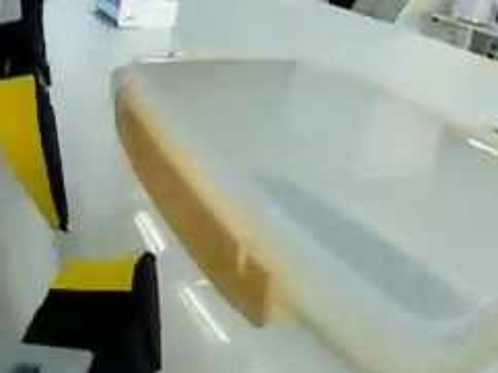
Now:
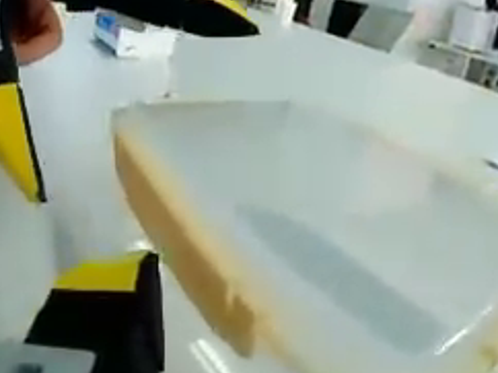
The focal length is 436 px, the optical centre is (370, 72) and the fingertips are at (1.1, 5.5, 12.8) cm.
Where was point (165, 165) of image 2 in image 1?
[172, 123]
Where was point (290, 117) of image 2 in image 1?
[297, 77]
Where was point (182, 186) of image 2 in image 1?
[190, 144]
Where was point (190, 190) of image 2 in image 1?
[198, 149]
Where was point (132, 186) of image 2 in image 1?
[136, 146]
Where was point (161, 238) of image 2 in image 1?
[167, 200]
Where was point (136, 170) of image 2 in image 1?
[141, 128]
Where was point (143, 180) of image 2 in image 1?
[148, 139]
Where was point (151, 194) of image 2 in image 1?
[156, 154]
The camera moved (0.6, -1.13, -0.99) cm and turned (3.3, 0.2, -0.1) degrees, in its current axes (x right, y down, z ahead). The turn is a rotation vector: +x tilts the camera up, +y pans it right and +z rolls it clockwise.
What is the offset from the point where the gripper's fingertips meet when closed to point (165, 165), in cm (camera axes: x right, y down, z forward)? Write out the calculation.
Same point in image 1: (172, 123)
Lens distortion: too large to triangulate
Depth ≈ 15.0 cm
Right of the camera ≈ -7.8 cm
Down from the camera ≈ 3.6 cm
Offset = (right, down, depth) - fingertips = (-7.8, 3.6, 15.0) - (1.1, 5.5, 12.8) = (-8.9, -1.9, 2.2) cm
If I closed now, would that point be between the fingertips? no
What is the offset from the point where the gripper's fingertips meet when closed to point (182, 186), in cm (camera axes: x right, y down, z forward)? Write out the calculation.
Same point in image 1: (190, 144)
Lens distortion: too large to triangulate
Depth ≈ 14.0 cm
Right of the camera ≈ -6.7 cm
Down from the camera ≈ 4.0 cm
Offset = (right, down, depth) - fingertips = (-6.7, 4.0, 14.0) - (1.1, 5.5, 12.8) = (-7.8, -1.5, 1.2) cm
If I closed now, would that point be between the fingertips? no
